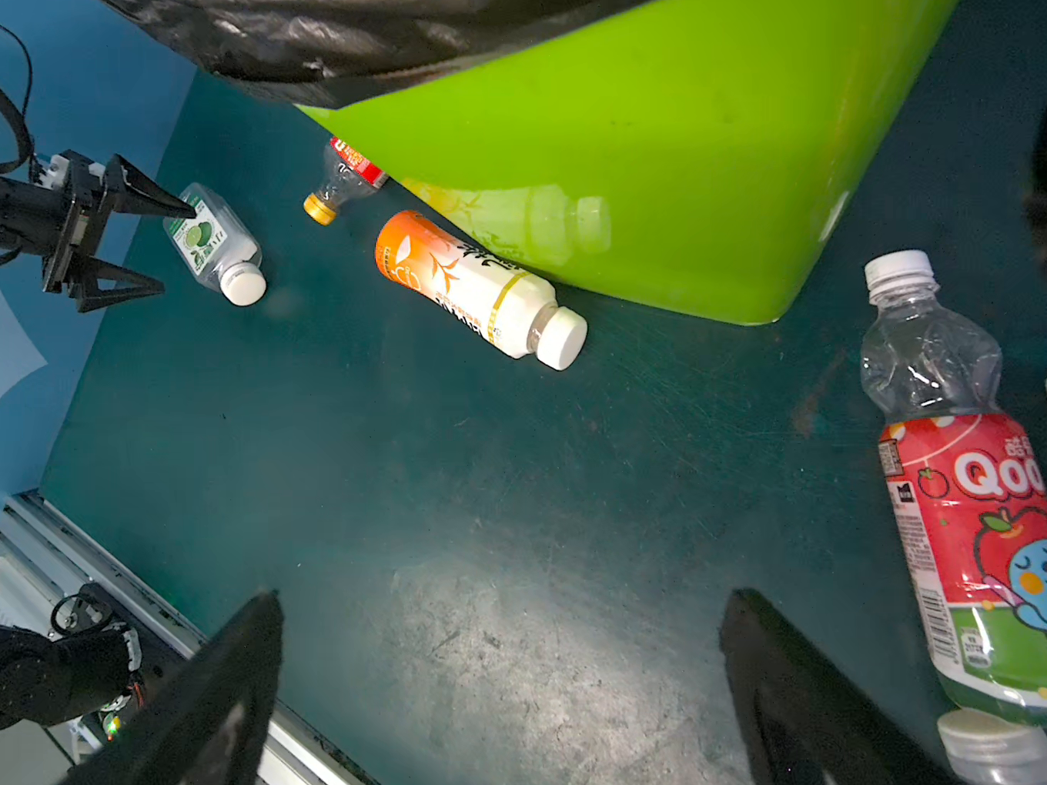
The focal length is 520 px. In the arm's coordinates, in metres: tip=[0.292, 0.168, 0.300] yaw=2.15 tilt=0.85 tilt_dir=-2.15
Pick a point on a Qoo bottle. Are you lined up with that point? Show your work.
Qoo bottle: pixel (984, 562)
Spot straight below the gripper: (666, 528)
Offset right in the image: about 0.144 m
Offset up in the image: about -0.008 m
Image right, in the arm's axes = (cos(yaw), sin(yaw)) = (cos(2.15), sin(2.15)) = (-0.547, 0.837)
Image up, in the arm's axes = (-sin(yaw), cos(yaw)) = (-0.837, -0.547)
Move = offset right * image right + offset up * image up = 0.144 * (-0.547, 0.837) + (-0.008) * (-0.837, -0.547) = (-0.072, 0.125) m
New position = tip + move = (0.292, 0.168) + (-0.072, 0.125) = (0.220, 0.293) m
Distance to move = sqrt((-0.072)^2 + 0.125^2) = 0.144 m
Lined up (within 0.02 m)? 0.144 >= 0.02, so no
